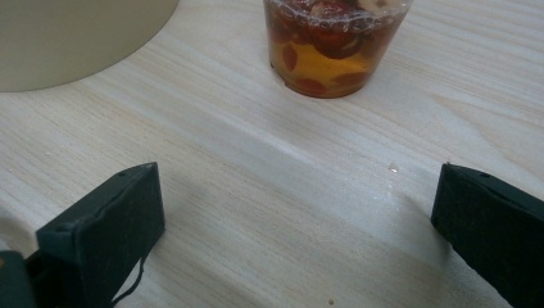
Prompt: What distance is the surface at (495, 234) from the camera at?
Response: 6 cm

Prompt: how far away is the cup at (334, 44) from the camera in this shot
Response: 9 cm

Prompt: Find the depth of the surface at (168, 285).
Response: 9 cm

